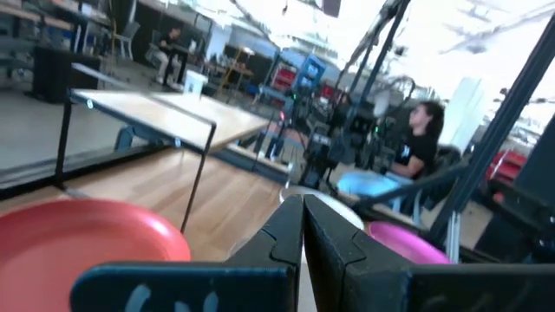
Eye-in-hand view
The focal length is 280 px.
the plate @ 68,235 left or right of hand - left
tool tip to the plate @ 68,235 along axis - 7 in
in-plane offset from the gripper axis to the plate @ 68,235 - left: 10 in, down: 6 in
